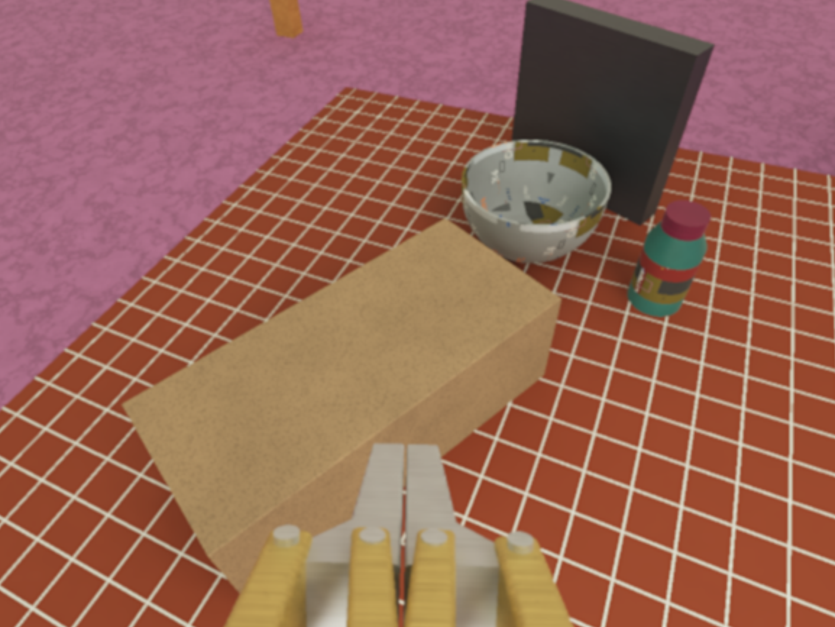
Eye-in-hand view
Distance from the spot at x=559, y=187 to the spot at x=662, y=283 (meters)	0.147 m
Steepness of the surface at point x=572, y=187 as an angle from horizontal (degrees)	69 deg
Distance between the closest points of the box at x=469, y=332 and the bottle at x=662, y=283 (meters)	0.106 m
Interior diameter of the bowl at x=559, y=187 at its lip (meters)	0.118 m
